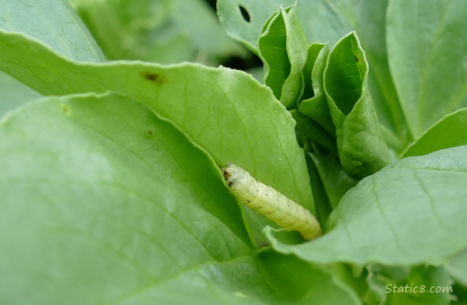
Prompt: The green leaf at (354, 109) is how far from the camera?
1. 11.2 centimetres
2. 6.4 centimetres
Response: 1

